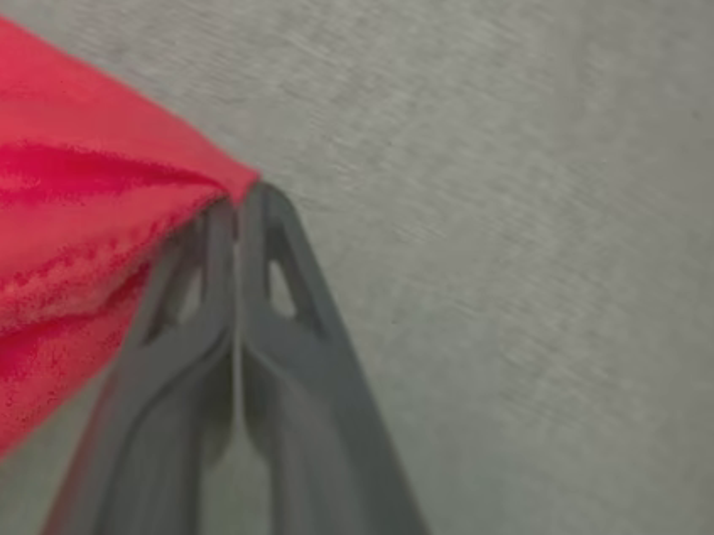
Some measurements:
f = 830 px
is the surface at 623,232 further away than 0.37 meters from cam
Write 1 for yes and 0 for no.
0
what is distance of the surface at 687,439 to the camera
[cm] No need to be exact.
I'd estimate 15 centimeters.
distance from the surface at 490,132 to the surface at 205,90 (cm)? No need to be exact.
I get 6 centimeters.
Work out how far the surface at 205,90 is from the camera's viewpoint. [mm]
About 154 millimeters from the camera.
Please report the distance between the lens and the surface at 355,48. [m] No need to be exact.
It's 0.16 meters away.
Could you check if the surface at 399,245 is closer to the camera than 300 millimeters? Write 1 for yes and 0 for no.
1
